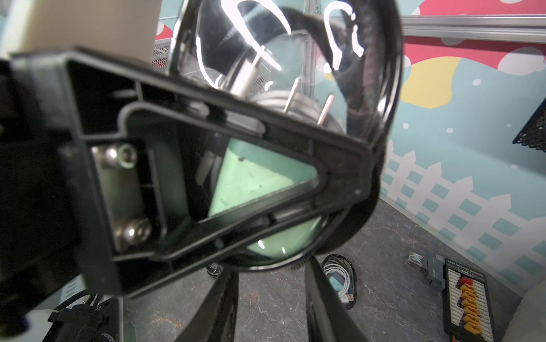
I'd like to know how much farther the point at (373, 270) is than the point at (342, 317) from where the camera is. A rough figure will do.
about 38 cm
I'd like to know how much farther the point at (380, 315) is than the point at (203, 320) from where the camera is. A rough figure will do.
about 32 cm
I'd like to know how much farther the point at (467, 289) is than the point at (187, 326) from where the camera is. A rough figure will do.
about 32 cm
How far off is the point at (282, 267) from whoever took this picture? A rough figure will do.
about 7 cm
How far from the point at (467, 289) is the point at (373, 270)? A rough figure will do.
about 16 cm
